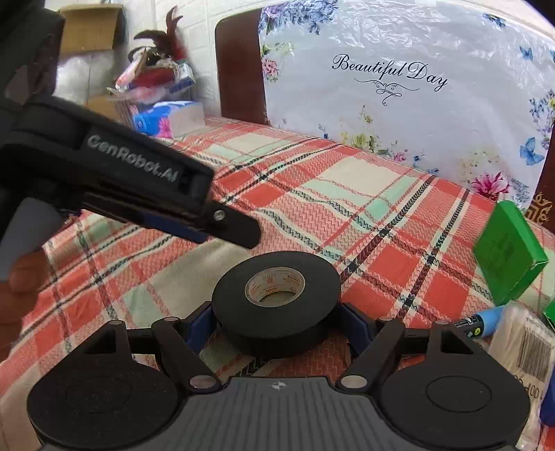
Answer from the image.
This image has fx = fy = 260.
[request] Is the plaid cloth at (x=347, y=194) more remote from the camera than the point at (x=173, y=114)?
Options: Yes | No
[reply] No
[request] Identify the one closer to the camera: the point at (x=177, y=79) or the point at (x=65, y=320).
Options: the point at (x=65, y=320) | the point at (x=177, y=79)
[reply] the point at (x=65, y=320)
[request] In this image, is the black tape roll at (x=276, y=293) over 0.3 meters away from the camera?
Options: No | Yes
[reply] No
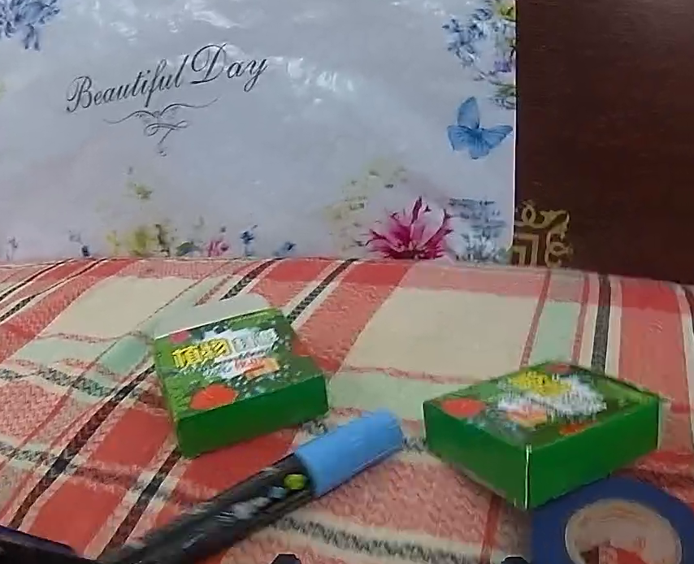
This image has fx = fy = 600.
[request] Is the boxes at (x=240, y=380) more remote from the camera than the floral plastic cover at (x=240, y=112)?
Options: Yes | No
[reply] No
[request] Identify the one closer to the camera: the dark wooden headboard at (x=679, y=96) or the marker at (x=273, y=494).
Options: the dark wooden headboard | the marker
[reply] the marker
[request] In this image, is the tape roll at (x=622, y=539) over 0.3 meters away from the camera?
Options: No | Yes
[reply] No
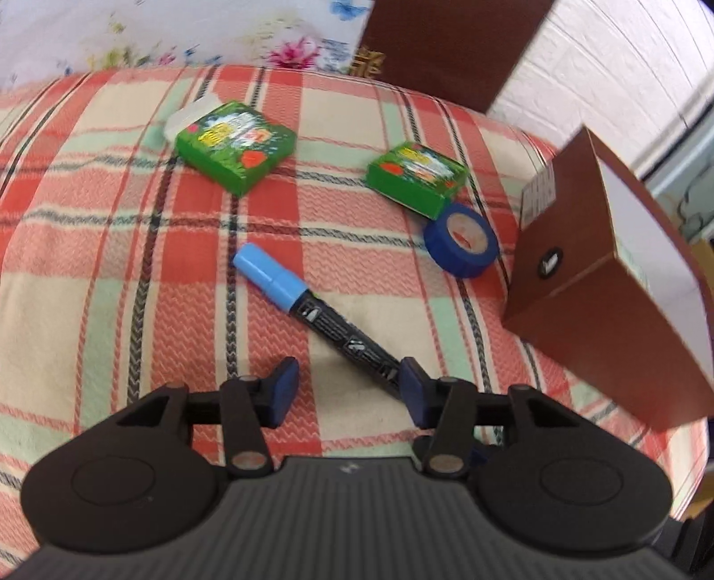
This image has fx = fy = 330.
[request] Is the light-blue cap at (x=271, y=278) more remote from the camera than the point at (x=302, y=14)?
Options: Yes | No
[reply] No
[request] Identify the one closer to the camera: the open brown box at (x=594, y=268) or the blue tape roll at (x=462, y=241).
Options: the open brown box | the blue tape roll
[reply] the open brown box
[request] In this image, is the point at (x=446, y=345) over 0.4 meters away from the camera?
Options: Yes | No
[reply] No
